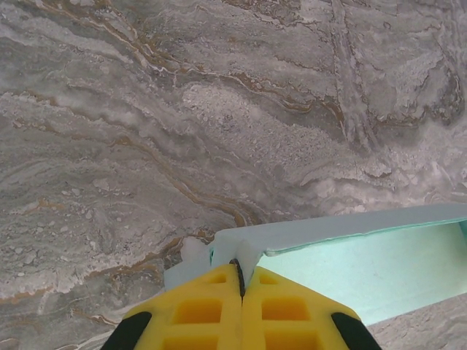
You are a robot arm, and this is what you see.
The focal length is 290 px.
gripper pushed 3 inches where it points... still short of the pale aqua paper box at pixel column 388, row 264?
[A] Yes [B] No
[B]
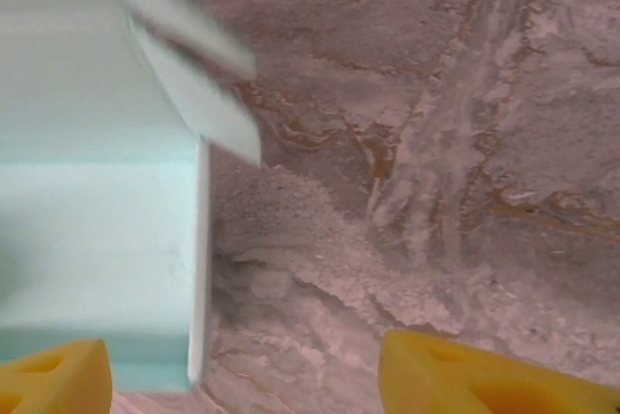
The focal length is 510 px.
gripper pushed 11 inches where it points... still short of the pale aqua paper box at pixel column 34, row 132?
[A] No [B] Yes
[A]
